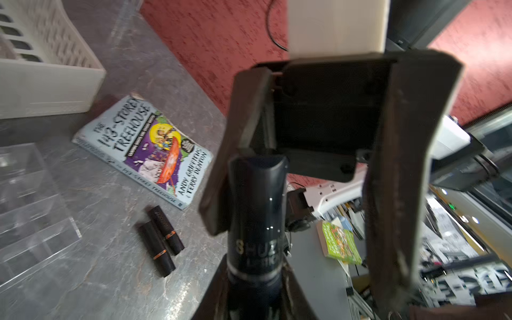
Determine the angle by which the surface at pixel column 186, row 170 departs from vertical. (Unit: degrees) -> 82 degrees
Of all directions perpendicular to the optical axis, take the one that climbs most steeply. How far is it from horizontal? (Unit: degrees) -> 63 degrees
